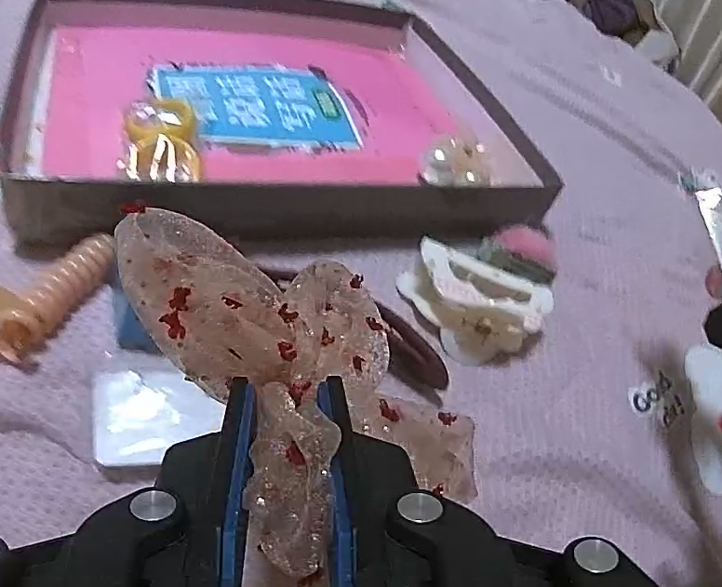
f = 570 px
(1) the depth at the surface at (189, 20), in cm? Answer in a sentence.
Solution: I'd say 37.8 centimeters.
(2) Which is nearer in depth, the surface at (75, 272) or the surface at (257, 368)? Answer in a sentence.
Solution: That's the surface at (257, 368).
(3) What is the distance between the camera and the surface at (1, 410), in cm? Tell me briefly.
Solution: Approximately 16.9 centimeters.
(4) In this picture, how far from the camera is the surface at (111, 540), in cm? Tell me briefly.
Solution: About 6.4 centimeters.
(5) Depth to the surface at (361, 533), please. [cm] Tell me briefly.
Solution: 7.4 centimeters, roughly.
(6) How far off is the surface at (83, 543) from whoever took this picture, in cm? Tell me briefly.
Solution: About 6.3 centimeters from the camera.
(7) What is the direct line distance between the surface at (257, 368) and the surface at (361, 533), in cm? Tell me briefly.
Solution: approx 5.2 centimeters
